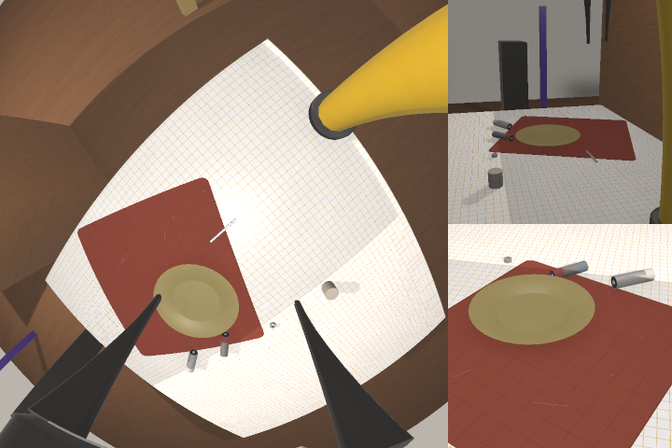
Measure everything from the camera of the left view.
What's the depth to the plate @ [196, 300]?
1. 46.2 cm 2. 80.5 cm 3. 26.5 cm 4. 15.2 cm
1
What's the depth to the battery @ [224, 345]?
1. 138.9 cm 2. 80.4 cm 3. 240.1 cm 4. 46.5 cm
4
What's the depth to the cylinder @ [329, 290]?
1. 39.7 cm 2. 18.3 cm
1
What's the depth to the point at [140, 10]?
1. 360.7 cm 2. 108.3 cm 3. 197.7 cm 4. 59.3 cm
2
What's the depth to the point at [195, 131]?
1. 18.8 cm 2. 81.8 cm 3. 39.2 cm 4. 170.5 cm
3
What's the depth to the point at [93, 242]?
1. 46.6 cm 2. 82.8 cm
1
